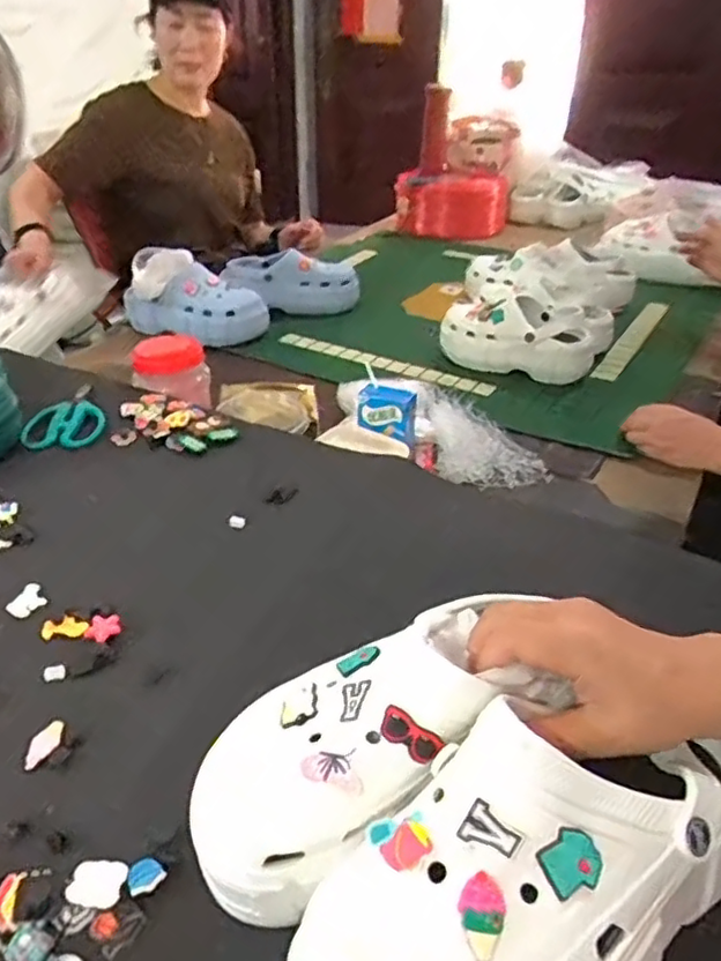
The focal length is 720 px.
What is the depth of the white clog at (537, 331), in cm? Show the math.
Endpoints: (442, 319), (606, 350)
True size ≈ 27.9 cm
Apparent size = sqrt((606 - 442)^2 + (350 - 319)^2) = 167 px
Depth = focal length * true size / apparent size = 720 * 27.9 / 167 = 120.3 cm
